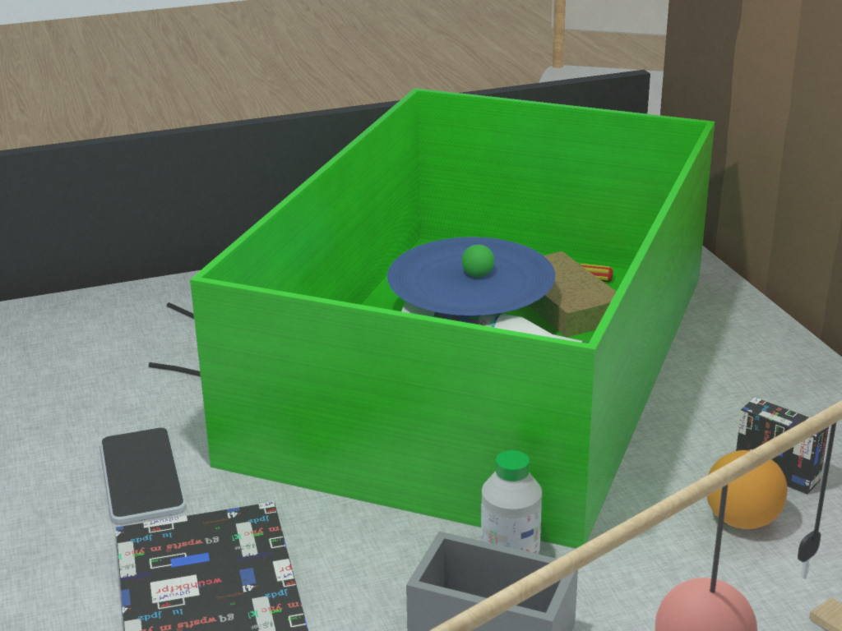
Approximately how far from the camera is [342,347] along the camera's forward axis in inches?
48.36

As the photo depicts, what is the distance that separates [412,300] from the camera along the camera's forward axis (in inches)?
59.92

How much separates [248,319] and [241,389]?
8.4cm

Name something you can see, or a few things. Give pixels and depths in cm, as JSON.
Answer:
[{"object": "box", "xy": [774, 423], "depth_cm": 130.0}, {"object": "bin", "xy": [484, 580], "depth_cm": 115.2}]

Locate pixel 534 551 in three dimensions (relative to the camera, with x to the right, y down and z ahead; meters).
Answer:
(0.105, 0.218, 1.201)

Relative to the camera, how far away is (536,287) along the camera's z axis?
154.7cm

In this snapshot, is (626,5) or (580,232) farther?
(626,5)

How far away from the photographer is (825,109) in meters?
1.523

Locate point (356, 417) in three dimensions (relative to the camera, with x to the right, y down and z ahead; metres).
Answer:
(-0.062, 0.099, 1.261)

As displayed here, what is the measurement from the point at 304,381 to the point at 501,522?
0.240 m

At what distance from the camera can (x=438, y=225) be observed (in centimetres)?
182.3

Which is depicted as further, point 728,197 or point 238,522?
point 728,197

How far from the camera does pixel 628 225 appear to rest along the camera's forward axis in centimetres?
171.8

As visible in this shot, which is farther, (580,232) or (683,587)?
(580,232)

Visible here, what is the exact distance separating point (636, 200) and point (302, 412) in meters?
0.625

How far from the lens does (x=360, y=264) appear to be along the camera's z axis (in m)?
1.646

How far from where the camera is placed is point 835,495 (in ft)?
4.281

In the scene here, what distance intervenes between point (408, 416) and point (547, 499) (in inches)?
5.98
